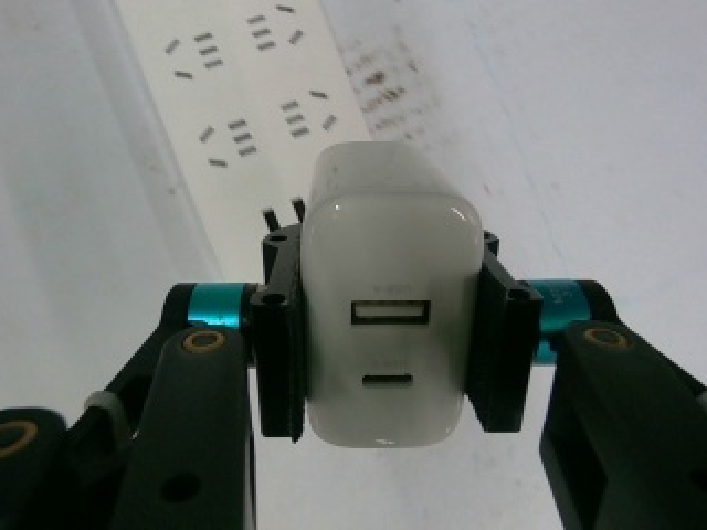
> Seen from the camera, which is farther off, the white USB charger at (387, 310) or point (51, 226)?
Point (51, 226) is further away.
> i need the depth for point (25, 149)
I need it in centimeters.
It's 22.4 centimeters away.
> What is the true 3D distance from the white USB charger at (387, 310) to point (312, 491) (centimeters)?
My estimate is 19.1 centimeters.
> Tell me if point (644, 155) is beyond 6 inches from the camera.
yes
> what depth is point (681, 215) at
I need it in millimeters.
Depth: 280 millimeters.
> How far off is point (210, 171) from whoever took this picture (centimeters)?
I'd say 21.1 centimeters.
